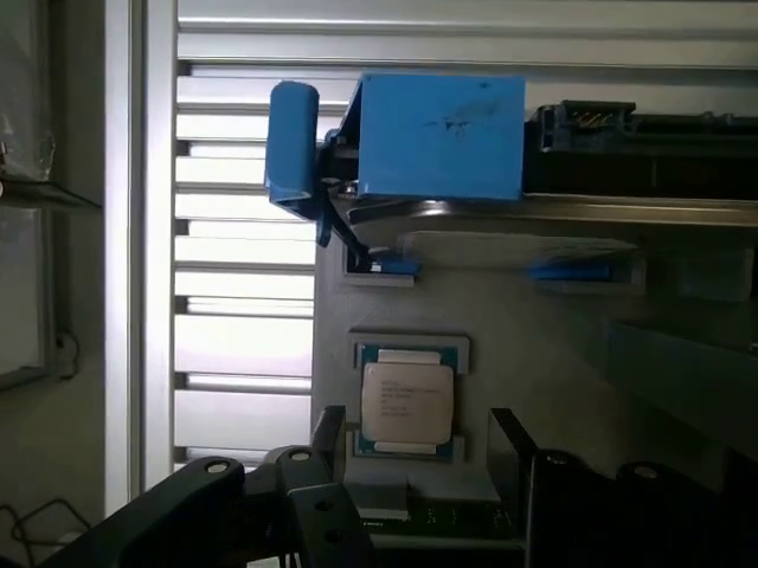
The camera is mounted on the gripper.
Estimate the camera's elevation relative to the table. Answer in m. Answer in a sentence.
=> It's 0.235 metres up.
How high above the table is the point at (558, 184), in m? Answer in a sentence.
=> Its height is 0.155 metres.
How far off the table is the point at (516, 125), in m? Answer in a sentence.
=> It's 0.161 metres up.
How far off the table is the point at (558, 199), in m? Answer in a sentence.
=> It's 0.155 metres up.
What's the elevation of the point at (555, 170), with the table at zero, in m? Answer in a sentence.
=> It's 0.155 metres up.
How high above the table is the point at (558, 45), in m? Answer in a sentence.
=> It's 0.000 metres up.
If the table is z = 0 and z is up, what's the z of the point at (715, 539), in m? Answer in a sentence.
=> It's 0.158 metres up.
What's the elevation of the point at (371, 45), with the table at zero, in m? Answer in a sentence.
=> It's 0.000 metres up.
